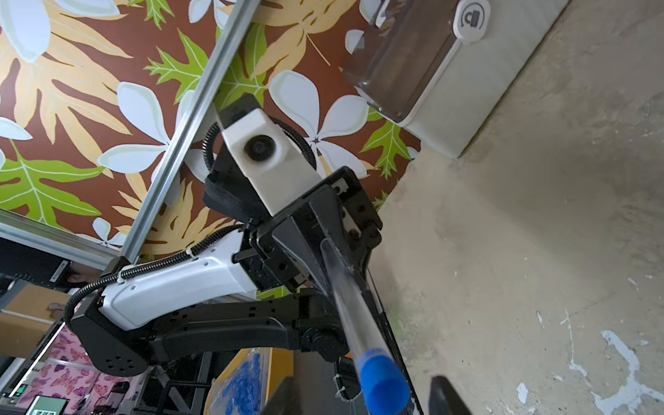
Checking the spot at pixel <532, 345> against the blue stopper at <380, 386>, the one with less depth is the blue stopper at <380, 386>.
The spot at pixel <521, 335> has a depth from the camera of 0.317 metres.
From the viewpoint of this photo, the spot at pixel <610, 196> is 0.295 metres away.
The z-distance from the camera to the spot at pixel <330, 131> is 0.665 metres.
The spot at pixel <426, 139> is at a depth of 0.508 metres.
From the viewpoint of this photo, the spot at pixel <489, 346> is 0.342 metres away.
